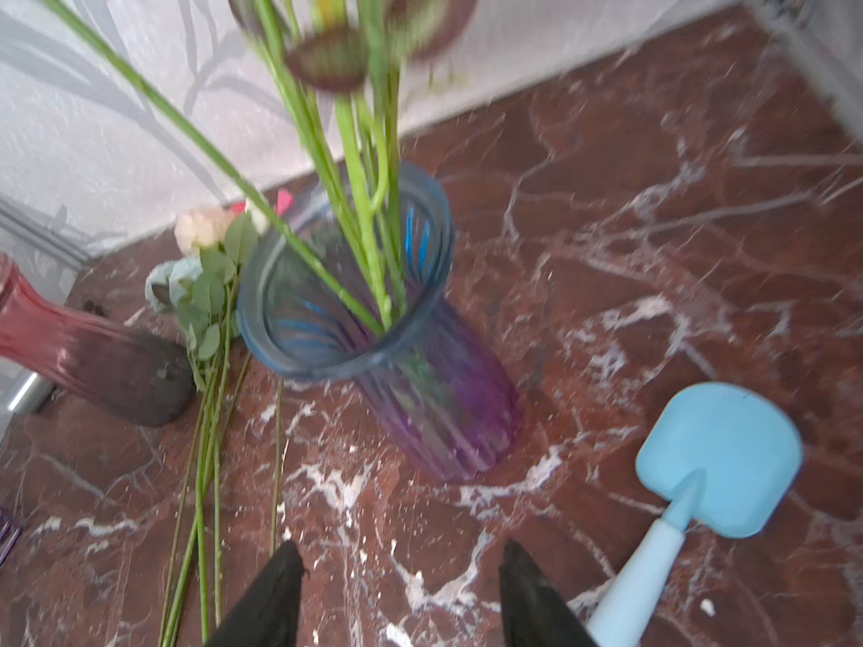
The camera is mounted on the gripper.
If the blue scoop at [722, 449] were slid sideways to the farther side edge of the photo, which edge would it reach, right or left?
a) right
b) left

b)

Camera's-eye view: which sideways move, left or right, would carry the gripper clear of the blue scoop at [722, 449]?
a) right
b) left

b)

